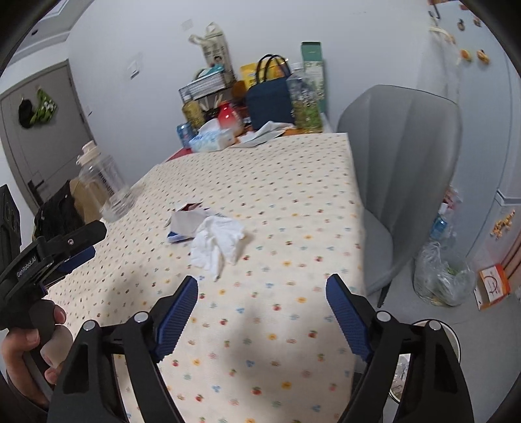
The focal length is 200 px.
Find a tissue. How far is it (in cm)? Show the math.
Position in the image: (216, 242)
Opposite edges: (207, 273), (224, 216)
Apparent size = √((224 − 207)² + (273 − 216)²) = 59 px
Real size ≈ 7.7 cm
Depth = focal length × real size ÷ apparent size = 200 × 7.7 ÷ 59 = 26.1 cm
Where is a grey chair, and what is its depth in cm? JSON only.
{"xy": [407, 169], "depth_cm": 44.6}
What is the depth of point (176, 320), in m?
0.079
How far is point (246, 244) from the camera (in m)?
0.267
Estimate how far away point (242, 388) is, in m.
0.130
